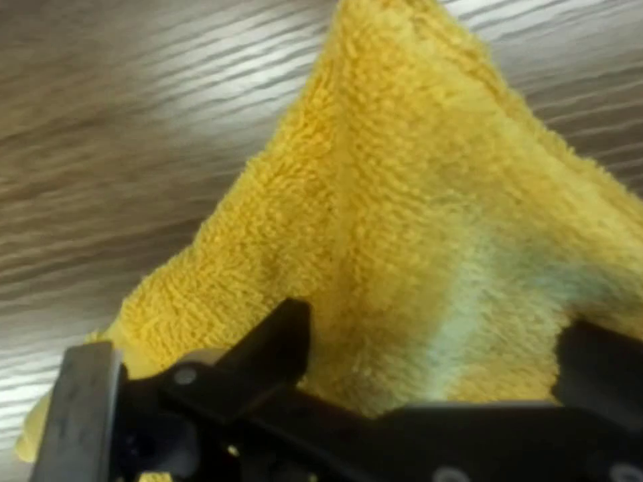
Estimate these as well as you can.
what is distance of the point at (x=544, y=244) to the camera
13 cm
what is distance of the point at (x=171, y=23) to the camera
15 cm
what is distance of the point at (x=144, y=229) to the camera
16 cm
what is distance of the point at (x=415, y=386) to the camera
14 cm
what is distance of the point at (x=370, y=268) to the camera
14 cm
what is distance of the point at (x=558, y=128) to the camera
13 cm
